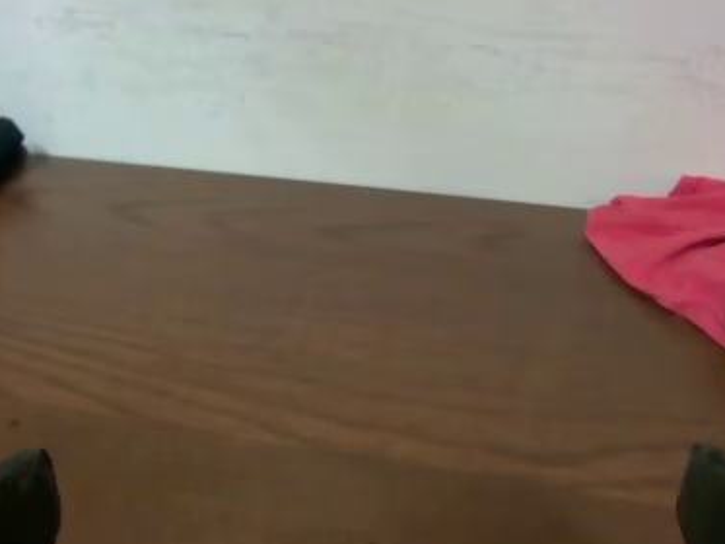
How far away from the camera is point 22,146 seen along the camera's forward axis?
2.128ft

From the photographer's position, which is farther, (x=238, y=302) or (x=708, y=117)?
(x=708, y=117)

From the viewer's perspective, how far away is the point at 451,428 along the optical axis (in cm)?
34.5

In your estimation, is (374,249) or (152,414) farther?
(374,249)

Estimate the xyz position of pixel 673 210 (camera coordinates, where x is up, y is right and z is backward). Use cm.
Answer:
(5.2, 26.4, -53.1)

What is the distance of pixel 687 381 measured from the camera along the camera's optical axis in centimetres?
38.3

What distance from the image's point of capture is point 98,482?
1.002 ft

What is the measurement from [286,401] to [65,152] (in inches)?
18.61

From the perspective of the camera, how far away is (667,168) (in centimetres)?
56.5

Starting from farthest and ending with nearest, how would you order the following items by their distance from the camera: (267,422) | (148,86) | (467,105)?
(148,86)
(467,105)
(267,422)

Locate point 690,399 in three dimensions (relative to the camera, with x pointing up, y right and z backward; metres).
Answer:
(-0.075, 0.194, -0.371)

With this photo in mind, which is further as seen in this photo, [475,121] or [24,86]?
[24,86]

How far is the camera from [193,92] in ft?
2.035

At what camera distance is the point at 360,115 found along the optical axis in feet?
1.963

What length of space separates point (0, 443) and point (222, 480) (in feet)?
0.397

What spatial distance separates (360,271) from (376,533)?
0.236 m

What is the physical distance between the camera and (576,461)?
1.069ft

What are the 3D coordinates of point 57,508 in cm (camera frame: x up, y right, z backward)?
(-3.7, -4.7, -9.8)

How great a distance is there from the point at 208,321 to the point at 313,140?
26.1 centimetres

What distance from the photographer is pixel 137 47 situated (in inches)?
23.96

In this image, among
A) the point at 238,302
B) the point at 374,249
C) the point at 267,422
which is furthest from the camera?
the point at 374,249

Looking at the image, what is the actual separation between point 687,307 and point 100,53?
0.572m

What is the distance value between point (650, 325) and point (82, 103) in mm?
575
